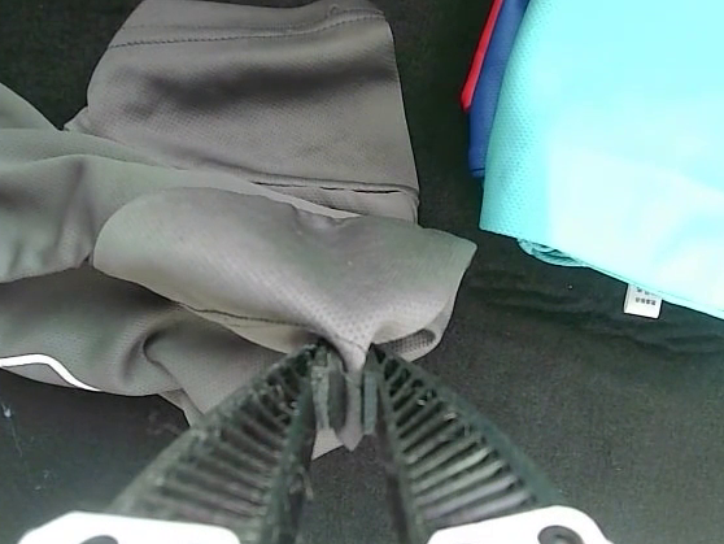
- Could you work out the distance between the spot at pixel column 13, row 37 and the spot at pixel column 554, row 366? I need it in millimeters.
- 255 millimeters
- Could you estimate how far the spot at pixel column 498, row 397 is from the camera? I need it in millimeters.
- 254 millimeters
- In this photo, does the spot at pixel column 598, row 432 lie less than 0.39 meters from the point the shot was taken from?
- yes
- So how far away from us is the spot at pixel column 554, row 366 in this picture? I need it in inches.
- 10.0 inches
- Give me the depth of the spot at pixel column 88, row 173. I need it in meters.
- 0.194 meters
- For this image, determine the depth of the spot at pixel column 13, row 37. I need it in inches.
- 9.0 inches
